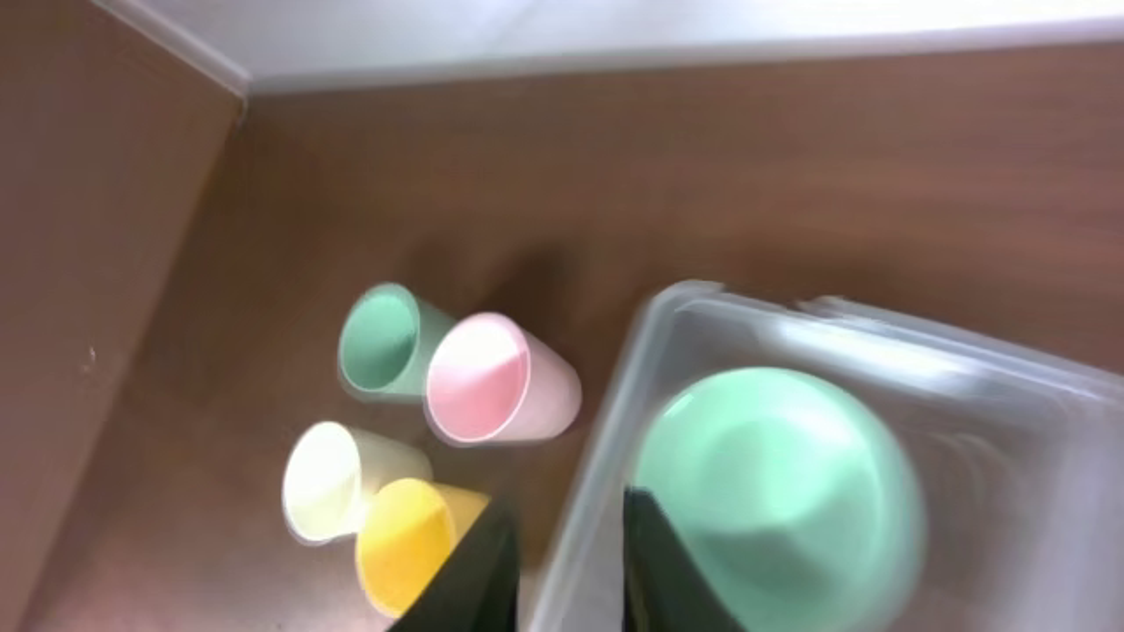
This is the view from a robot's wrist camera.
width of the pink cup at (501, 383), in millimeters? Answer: 99
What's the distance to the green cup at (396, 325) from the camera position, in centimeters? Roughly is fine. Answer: 42
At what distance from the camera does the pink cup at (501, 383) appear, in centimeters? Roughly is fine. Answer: 38
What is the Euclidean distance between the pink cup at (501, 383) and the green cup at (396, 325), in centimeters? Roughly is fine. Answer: 10
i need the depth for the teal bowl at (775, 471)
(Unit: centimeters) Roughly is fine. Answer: 28
